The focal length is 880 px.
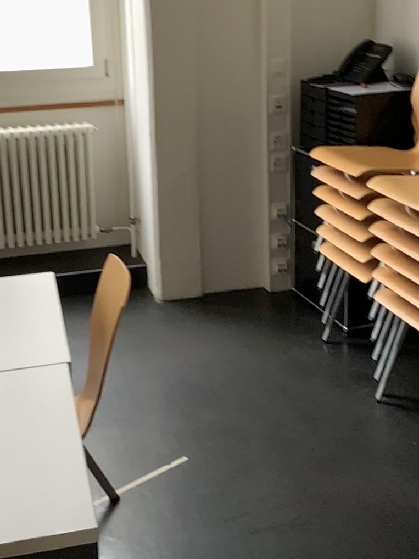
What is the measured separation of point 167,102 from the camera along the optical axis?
12.8 feet

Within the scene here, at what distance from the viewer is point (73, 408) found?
1.91 m

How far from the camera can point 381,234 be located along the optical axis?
3.13m

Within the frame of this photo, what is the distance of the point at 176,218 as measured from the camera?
4.10 m

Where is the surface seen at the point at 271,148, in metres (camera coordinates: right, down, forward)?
(0.29, -0.62, 4.14)

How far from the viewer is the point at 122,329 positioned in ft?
13.0

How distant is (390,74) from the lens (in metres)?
3.71

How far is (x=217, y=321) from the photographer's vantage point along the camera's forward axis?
4.05 meters

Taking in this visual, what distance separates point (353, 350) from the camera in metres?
3.75

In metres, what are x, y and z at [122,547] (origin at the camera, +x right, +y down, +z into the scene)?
(-0.24, 0.74, 2.54)

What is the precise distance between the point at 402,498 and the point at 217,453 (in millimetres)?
614

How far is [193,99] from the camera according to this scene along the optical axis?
3.95 meters

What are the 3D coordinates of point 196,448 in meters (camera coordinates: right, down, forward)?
(-0.04, 0.56, 3.01)
